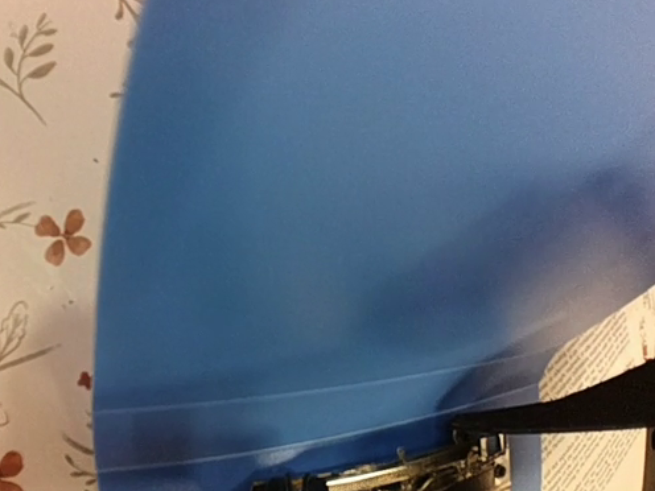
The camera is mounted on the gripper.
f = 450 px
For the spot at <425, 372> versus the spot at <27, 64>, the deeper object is the spot at <425, 372>.
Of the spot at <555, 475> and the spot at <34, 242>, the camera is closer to the spot at <34, 242>.
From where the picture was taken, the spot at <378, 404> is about 11.4 cm away.
